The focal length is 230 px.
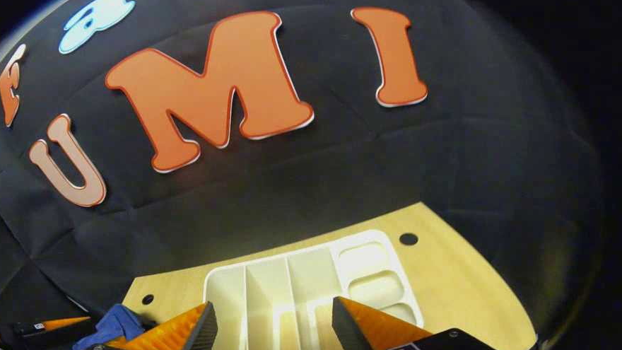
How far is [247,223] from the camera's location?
584 millimetres

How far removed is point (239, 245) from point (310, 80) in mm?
539

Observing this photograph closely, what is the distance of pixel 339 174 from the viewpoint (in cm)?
55.4

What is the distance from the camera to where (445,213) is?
2.341ft

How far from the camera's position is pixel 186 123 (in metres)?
0.40

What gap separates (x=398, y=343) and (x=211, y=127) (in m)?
0.47

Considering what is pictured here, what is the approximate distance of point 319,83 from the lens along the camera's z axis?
0.43 metres

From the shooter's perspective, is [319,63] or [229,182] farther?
[229,182]

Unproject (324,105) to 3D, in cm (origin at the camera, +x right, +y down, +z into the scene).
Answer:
(3.2, -16.3, 45.5)

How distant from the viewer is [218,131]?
0.43 metres

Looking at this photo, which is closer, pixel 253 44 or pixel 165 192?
pixel 253 44

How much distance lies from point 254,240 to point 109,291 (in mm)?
690

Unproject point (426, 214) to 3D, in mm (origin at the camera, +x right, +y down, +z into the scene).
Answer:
(370, 122, 644)

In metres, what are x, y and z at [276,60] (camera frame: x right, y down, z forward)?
(-0.052, -0.252, 0.384)

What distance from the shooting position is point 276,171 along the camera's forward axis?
1.684 ft

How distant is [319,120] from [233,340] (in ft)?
1.85

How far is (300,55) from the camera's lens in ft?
1.29

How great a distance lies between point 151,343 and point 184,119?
1.449ft

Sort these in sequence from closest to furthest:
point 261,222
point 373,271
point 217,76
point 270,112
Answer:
point 373,271 → point 217,76 → point 270,112 → point 261,222

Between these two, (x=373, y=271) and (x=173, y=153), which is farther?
(x=173, y=153)

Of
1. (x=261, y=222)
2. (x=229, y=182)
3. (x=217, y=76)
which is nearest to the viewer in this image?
(x=217, y=76)

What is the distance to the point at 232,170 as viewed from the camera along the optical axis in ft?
1.60

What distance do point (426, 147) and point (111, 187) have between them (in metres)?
0.84
